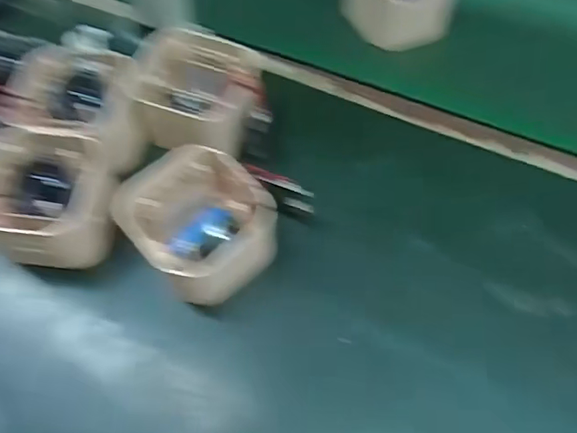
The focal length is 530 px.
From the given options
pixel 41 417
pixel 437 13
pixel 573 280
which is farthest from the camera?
pixel 437 13

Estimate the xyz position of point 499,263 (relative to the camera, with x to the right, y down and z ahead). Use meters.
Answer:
(0.160, 0.036, 0.399)

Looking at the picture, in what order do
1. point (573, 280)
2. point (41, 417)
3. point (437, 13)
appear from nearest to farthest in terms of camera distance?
point (41, 417)
point (573, 280)
point (437, 13)

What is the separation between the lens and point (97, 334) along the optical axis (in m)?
0.396

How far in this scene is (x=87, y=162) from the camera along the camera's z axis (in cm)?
39.4

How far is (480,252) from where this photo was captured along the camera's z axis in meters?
0.402

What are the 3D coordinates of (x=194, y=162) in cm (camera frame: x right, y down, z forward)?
(-7.1, -4.1, 39.6)

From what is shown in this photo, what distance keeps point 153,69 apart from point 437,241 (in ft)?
0.898

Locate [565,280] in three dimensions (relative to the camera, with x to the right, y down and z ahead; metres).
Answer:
(0.208, 0.048, 0.396)

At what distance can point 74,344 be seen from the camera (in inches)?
15.44

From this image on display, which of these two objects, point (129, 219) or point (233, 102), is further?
point (233, 102)

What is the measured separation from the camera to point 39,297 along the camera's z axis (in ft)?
1.334

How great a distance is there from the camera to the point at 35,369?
381 millimetres

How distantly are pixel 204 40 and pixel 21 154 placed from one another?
0.176m

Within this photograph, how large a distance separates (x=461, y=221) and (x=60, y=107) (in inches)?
13.55

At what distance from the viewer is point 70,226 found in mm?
380

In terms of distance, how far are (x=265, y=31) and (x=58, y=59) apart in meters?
0.317

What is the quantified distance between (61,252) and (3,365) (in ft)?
0.297

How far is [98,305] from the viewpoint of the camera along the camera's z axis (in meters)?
0.408

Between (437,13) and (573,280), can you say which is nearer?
(573,280)

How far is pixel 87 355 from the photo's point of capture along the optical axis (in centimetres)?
38.8

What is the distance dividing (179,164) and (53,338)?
6.33 inches
